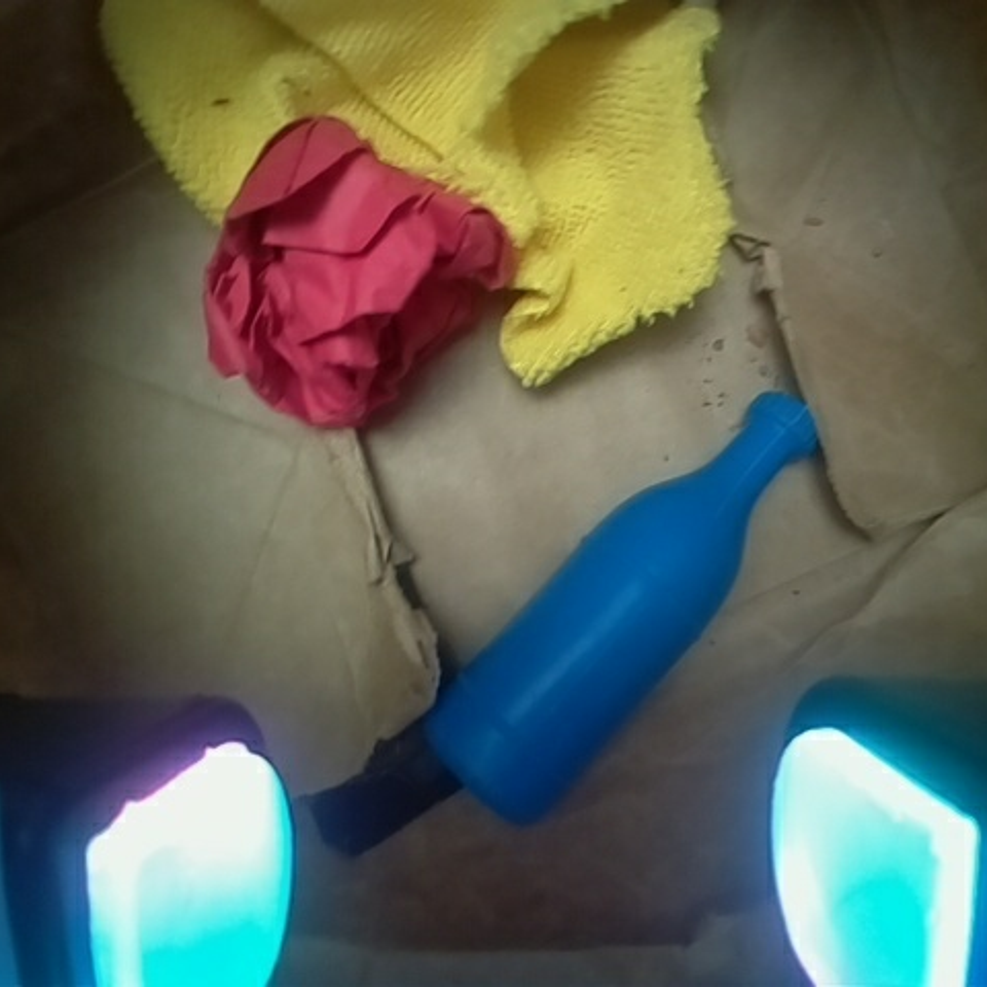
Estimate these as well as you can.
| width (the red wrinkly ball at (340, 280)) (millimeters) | 47 |
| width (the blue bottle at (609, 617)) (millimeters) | 32 |
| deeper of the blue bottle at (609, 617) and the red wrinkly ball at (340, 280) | blue bottle |
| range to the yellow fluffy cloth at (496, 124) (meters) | 0.142 |
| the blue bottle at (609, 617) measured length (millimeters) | 112 |
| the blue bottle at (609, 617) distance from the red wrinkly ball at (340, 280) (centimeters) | 8.4 |
